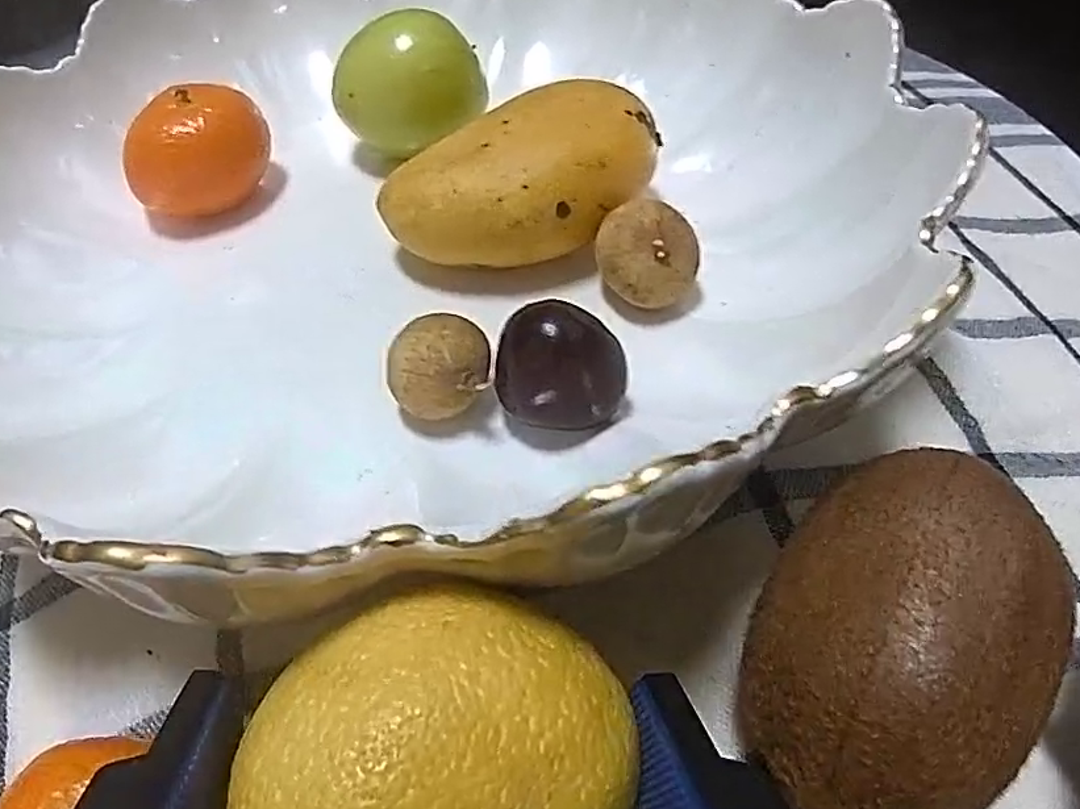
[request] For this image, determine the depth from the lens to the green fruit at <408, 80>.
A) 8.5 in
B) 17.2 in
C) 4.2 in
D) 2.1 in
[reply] A
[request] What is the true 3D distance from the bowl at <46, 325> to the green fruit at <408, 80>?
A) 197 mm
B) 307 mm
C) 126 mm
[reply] C
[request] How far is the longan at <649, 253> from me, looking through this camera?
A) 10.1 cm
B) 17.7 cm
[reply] B
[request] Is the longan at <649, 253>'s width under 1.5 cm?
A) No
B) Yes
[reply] A
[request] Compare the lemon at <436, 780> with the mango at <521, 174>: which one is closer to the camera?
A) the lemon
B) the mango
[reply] A
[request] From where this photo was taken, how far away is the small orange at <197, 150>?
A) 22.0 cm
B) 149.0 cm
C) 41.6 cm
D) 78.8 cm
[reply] A
